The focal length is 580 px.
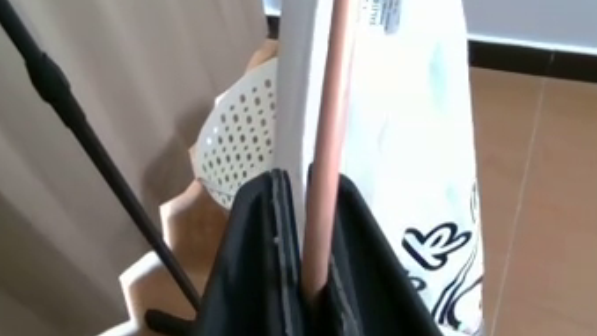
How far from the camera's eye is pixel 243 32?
58.46 inches

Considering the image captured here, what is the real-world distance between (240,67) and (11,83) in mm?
742

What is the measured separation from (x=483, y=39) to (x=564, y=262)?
58.1 cm

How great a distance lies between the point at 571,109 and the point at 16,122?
4.068 feet

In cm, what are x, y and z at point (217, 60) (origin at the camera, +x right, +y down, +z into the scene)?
(-19.7, -25.7, 138.9)

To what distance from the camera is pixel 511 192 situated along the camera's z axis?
133.7 centimetres

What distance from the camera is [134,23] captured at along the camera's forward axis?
1063mm

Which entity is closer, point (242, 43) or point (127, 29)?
point (127, 29)

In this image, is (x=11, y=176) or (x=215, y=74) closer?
(x=11, y=176)

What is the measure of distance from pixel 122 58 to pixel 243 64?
0.52 metres

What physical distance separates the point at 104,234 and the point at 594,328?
3.198 feet

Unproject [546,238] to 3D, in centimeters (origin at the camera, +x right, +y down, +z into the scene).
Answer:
(52.3, 15.1, 125.0)

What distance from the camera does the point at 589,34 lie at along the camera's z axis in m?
1.37

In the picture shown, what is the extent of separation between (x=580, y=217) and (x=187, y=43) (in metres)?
0.92

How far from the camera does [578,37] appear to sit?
4.543ft

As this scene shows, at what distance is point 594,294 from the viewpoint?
115.4 centimetres

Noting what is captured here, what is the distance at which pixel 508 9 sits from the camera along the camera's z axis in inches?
54.57

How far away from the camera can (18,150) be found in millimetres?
882

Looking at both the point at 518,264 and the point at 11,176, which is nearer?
the point at 11,176

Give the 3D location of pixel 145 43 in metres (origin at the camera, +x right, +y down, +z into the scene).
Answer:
(-0.299, -0.242, 1.112)

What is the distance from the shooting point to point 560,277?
3.906ft
